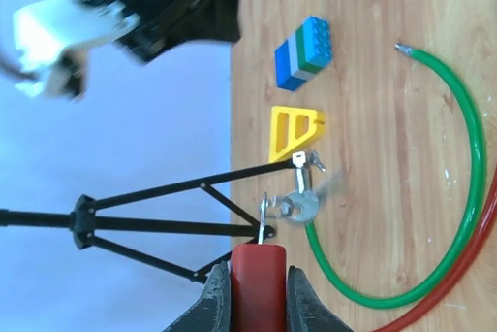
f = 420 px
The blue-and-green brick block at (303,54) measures 4.1 inches across.
